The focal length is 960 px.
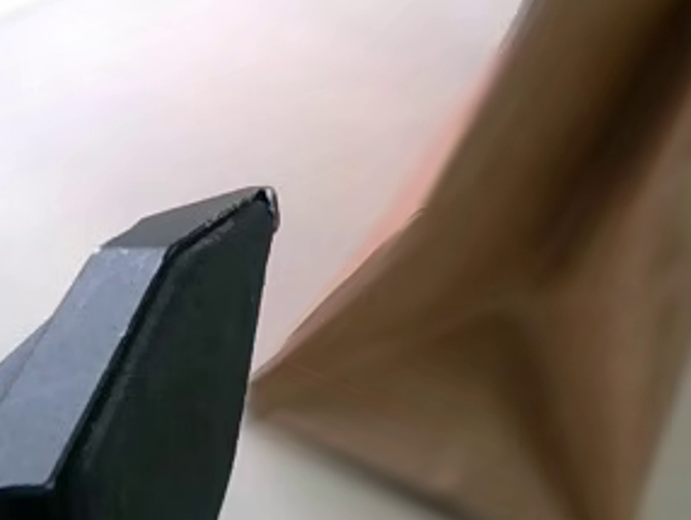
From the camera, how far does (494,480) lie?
0.23m

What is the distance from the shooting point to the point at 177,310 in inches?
3.16

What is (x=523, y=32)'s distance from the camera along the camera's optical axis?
0.19 meters

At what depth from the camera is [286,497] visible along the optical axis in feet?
0.70

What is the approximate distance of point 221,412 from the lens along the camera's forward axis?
9.1 centimetres

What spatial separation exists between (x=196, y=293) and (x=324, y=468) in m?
0.14

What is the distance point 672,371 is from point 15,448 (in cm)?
18.0

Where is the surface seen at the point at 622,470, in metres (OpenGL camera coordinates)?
(0.063, -0.049, -0.217)

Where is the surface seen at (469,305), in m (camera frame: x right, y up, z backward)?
(0.032, -0.012, -0.249)

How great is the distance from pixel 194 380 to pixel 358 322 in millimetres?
149

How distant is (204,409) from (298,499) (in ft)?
0.44

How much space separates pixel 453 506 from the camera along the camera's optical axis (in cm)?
22.0

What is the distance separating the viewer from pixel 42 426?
69 mm

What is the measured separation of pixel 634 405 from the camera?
217mm

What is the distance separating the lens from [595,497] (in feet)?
0.73

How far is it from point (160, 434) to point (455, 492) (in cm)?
15.3

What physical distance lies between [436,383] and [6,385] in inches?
6.91

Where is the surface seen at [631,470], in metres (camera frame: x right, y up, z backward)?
(0.065, -0.049, -0.217)
